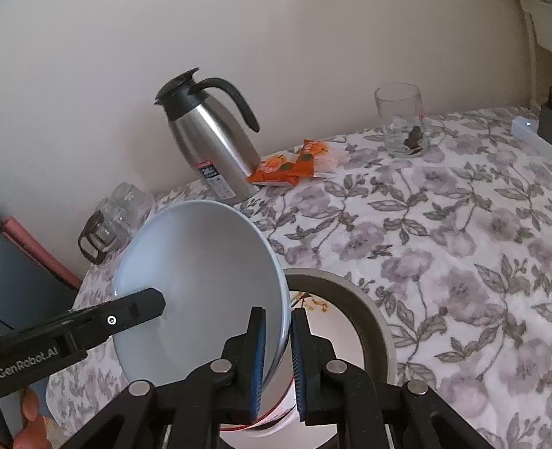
Is pixel (x=224, y=175) set back farther from the camera than pixel (x=401, y=214)?
Yep
What depth does the camera see pixel (x=108, y=107) at?
Roughly 56.8 cm
From the camera, how far is pixel (x=251, y=98)?
Roughly 54.6 cm
